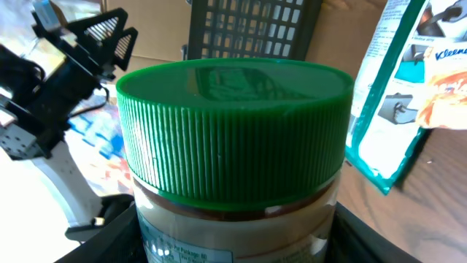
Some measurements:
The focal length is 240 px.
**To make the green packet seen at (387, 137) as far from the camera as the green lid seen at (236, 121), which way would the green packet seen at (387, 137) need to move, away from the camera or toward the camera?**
Toward the camera.

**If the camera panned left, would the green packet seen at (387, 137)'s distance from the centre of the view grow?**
Yes.

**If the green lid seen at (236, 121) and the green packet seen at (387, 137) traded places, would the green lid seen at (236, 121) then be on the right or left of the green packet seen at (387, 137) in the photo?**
Right.

